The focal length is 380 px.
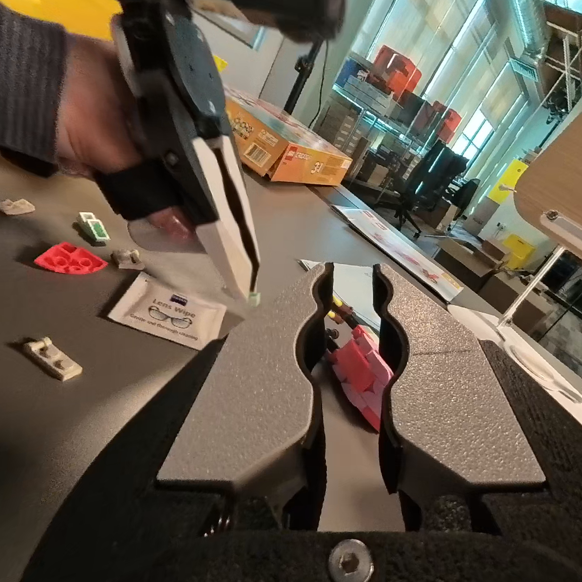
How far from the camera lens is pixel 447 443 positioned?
6.6 centimetres

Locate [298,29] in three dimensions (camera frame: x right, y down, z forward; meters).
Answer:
(0.006, -0.126, 0.190)

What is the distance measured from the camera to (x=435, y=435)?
6.7 centimetres

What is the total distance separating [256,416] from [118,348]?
14.6cm

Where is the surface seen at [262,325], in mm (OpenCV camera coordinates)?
(-7, 9, 103)

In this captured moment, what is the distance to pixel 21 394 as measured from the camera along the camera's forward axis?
0.539 ft

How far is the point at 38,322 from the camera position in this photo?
0.642 ft

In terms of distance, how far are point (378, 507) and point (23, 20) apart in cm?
27.3

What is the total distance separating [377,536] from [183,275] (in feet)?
0.801

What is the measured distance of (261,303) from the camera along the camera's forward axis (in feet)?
0.956

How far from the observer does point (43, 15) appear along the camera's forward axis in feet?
1.749

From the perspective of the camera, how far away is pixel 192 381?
0.088 m

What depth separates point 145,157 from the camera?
0.684 feet

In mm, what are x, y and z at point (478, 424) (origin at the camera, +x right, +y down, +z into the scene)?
(36, 26, 68)

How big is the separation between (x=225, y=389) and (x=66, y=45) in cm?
19.1

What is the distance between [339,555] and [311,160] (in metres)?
0.606

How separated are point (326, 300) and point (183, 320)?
136mm

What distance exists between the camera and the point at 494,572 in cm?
4.4
